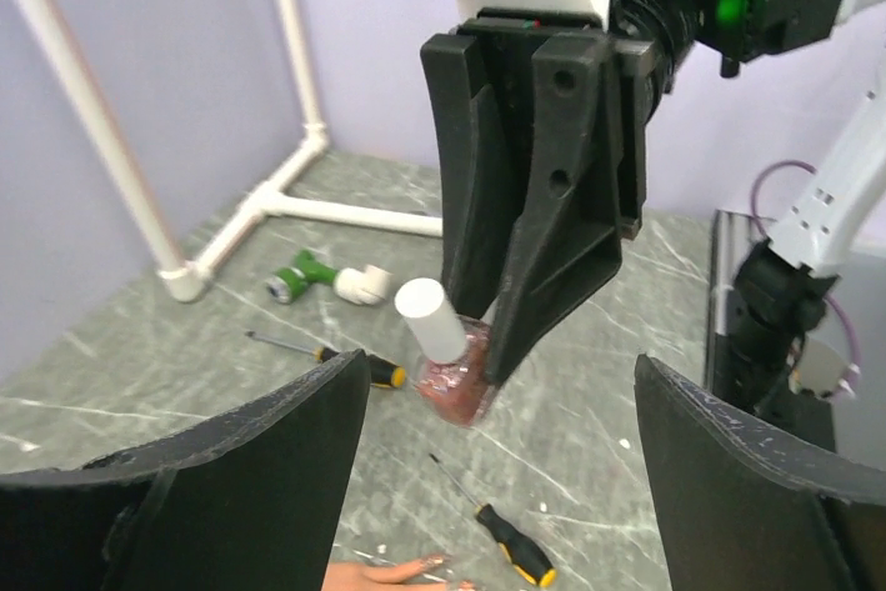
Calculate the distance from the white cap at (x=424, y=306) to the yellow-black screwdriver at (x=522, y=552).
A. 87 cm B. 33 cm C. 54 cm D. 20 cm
B
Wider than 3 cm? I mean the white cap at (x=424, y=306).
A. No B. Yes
A
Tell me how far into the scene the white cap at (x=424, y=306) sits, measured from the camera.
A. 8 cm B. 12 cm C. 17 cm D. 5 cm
C
